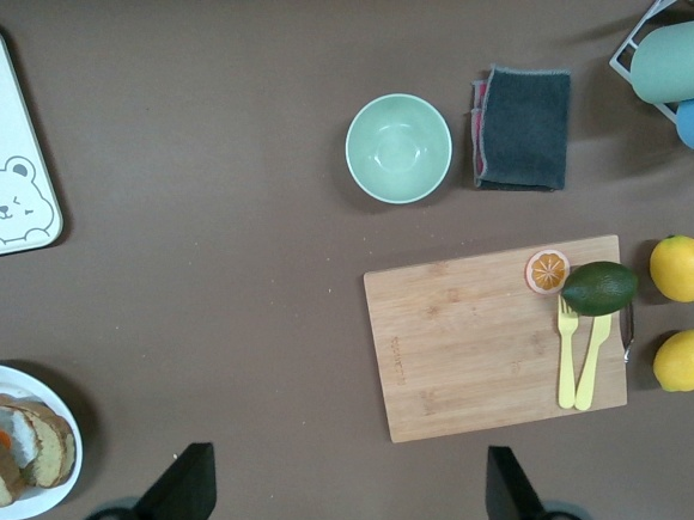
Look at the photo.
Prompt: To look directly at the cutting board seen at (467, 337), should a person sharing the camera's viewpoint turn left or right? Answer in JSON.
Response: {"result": "right"}

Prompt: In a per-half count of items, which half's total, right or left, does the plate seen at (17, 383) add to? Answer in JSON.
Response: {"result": "left"}

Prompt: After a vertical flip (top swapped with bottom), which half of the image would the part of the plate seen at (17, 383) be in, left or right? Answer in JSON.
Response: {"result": "left"}

